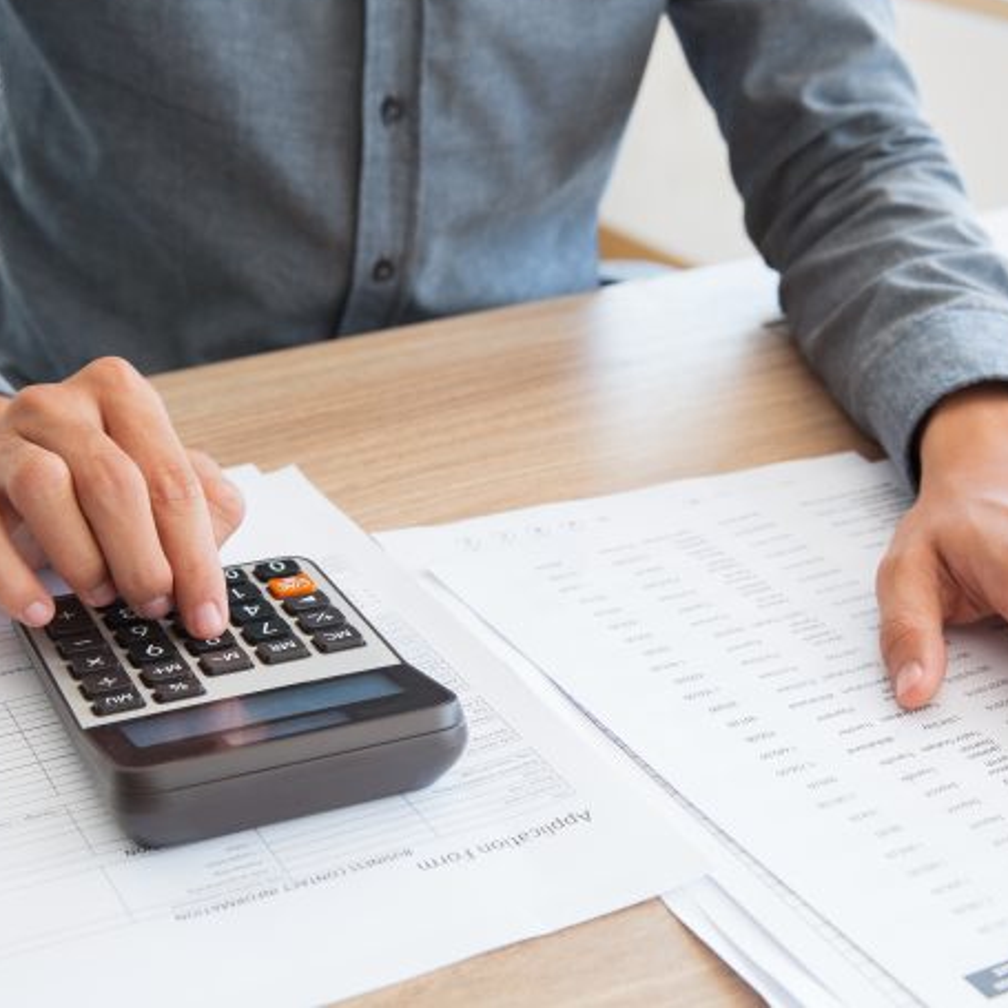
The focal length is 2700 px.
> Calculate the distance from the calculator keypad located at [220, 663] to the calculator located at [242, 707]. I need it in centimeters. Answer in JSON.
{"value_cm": 2.8}
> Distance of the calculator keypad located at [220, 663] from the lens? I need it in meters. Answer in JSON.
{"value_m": 0.881}
